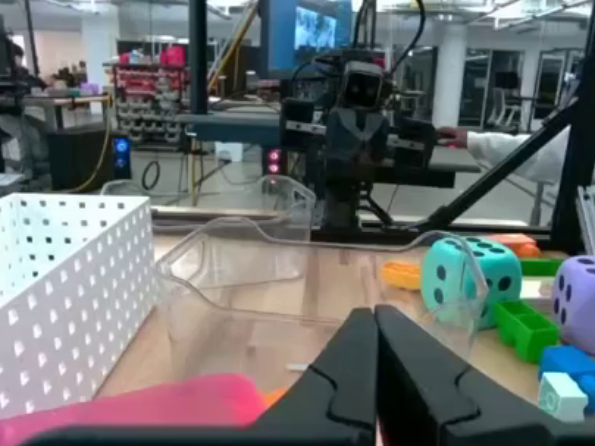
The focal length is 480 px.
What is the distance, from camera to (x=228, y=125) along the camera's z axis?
4.213 feet

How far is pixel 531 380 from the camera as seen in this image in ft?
1.300

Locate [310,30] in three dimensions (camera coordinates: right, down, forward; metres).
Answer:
(0.039, -0.523, 1.311)

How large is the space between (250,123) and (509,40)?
143.91 inches

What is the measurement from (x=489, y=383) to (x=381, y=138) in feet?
1.705

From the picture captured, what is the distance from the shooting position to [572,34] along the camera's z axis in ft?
12.898

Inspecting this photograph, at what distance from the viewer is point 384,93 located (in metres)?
0.595

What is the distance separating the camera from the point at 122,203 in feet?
1.685

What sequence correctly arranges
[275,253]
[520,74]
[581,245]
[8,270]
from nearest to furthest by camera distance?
1. [8,270]
2. [275,253]
3. [581,245]
4. [520,74]

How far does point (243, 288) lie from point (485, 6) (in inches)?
169.87

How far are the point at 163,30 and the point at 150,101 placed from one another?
2.256 ft

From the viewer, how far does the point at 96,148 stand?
4.429m

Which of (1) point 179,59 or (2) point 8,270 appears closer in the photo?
(2) point 8,270

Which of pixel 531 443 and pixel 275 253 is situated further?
pixel 275 253

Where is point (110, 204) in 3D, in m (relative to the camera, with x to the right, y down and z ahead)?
(-0.195, -0.019, 0.515)

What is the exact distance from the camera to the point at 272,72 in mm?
1163

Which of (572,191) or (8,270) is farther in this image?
(572,191)

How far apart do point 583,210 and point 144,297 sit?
0.629 metres

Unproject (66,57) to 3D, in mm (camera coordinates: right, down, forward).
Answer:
(-2183, -1568, 4726)

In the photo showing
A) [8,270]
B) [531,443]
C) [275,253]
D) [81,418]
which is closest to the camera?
[531,443]

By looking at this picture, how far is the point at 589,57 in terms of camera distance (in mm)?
668

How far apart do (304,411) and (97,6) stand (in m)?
5.269

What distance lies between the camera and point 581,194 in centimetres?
70.5
